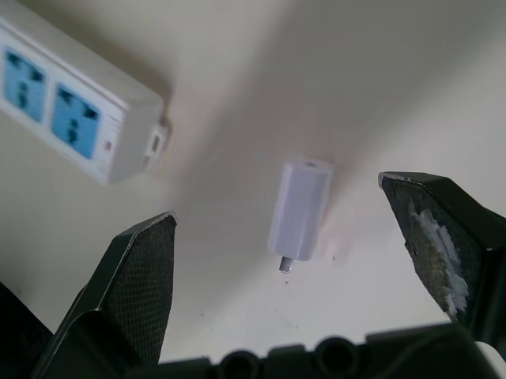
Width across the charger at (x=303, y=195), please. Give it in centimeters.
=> 2.6 cm
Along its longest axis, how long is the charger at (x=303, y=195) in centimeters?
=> 7.0 cm
